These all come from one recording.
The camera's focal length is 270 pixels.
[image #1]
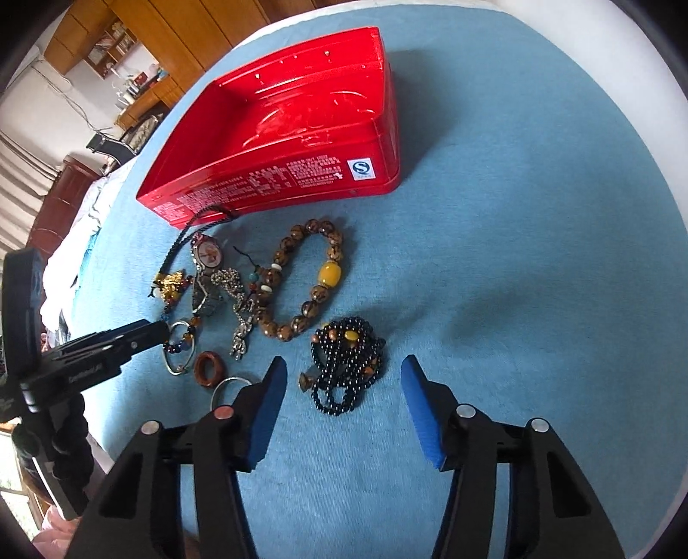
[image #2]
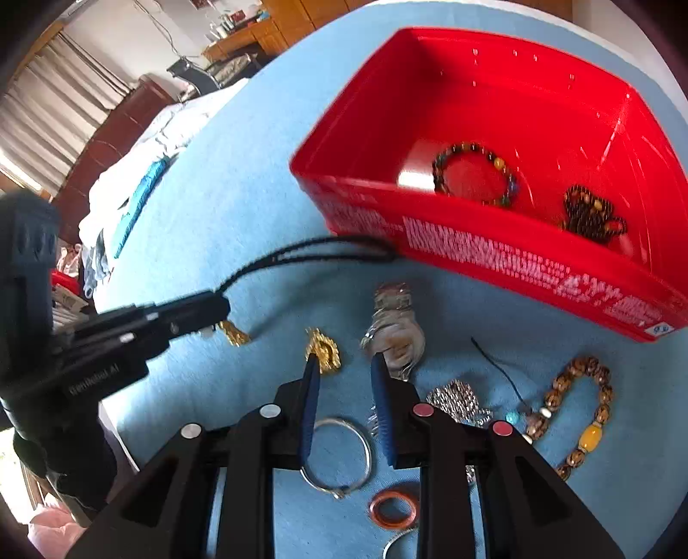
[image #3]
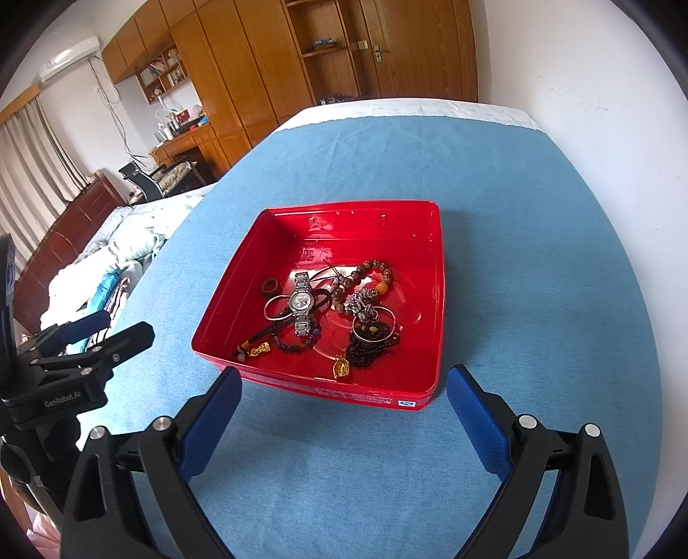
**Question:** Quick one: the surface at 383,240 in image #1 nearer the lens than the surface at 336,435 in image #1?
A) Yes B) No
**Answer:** B)

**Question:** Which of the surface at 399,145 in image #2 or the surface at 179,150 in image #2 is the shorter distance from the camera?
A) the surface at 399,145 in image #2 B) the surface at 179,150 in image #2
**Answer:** A)

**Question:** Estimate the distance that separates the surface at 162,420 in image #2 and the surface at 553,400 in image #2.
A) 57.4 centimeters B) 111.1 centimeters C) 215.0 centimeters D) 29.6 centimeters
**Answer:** D)

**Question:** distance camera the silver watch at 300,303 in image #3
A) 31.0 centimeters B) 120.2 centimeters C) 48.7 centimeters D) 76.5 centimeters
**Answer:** A)

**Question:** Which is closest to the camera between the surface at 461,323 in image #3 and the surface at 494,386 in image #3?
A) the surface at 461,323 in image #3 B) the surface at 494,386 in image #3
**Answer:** B)

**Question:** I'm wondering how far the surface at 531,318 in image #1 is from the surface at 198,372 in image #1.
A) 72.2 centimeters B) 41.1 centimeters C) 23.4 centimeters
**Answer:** C)

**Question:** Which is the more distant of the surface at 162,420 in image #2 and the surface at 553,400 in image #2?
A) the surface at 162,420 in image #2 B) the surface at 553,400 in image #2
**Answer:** A)

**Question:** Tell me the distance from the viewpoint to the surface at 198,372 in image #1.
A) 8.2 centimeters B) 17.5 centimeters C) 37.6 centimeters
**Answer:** B)

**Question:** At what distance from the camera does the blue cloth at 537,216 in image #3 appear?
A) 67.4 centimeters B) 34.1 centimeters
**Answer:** B)

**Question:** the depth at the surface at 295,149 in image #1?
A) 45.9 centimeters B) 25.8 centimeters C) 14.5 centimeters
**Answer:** C)

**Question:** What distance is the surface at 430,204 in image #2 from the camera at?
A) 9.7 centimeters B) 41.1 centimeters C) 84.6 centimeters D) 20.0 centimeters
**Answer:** A)

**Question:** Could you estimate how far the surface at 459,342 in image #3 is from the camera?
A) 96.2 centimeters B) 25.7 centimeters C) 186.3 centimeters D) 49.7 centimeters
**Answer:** B)

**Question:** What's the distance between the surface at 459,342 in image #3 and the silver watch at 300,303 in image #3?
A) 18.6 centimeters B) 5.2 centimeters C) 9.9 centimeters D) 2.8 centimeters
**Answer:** A)

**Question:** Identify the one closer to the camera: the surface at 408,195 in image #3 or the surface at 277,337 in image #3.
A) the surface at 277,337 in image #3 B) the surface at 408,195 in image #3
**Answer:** A)

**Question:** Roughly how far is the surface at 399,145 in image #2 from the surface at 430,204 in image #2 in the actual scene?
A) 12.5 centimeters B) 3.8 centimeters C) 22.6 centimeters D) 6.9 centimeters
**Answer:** A)

